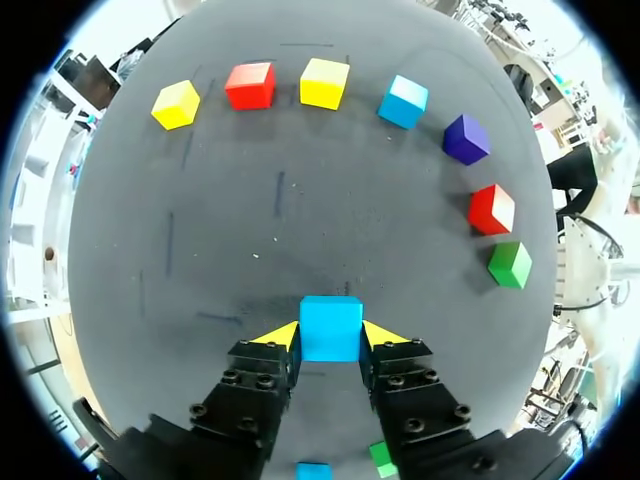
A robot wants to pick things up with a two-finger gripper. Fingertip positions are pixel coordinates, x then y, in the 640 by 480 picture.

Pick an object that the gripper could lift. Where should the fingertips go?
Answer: [[370, 94], [425, 122]]

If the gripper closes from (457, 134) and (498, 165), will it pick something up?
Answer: No

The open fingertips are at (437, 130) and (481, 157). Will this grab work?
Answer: Yes

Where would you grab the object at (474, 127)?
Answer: [[435, 129], [483, 159]]

